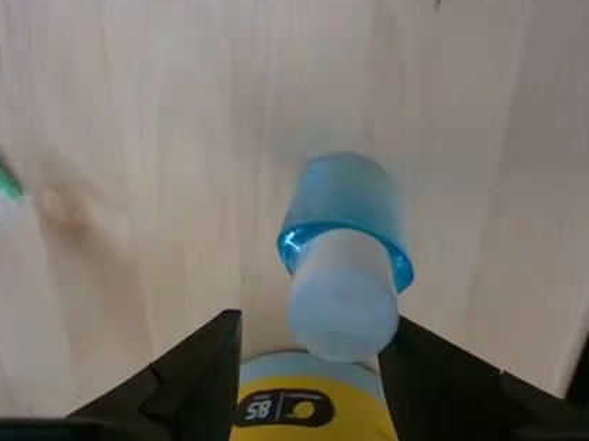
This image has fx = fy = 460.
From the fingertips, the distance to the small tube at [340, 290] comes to 2.3 cm.
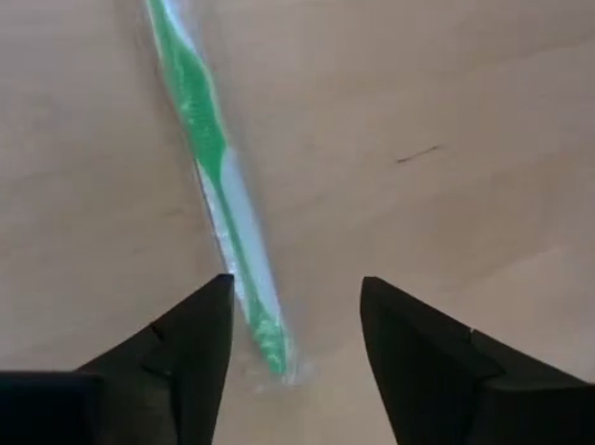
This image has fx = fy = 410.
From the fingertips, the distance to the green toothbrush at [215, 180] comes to 4.4 cm.
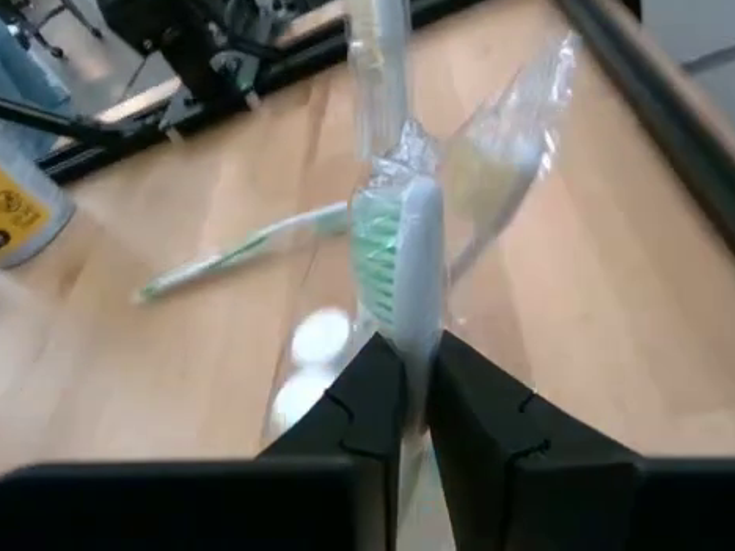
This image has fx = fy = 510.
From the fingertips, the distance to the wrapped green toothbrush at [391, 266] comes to 2.3 cm.
